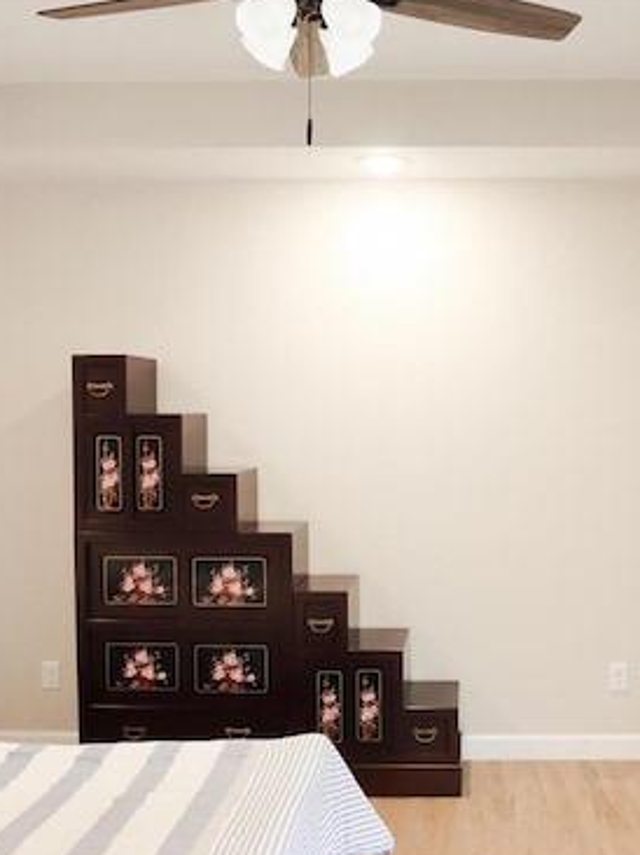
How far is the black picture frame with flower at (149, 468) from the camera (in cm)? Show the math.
Edges: (149, 434), (149, 512)
Actual span ~ 30.1 cm
Apparent span = 512 - 434 = 78 px
Focal length ~ 1030 px
Distance = focal length * actual span / apparent span = 1030 * 30.1 / 78 = 397.5 cm
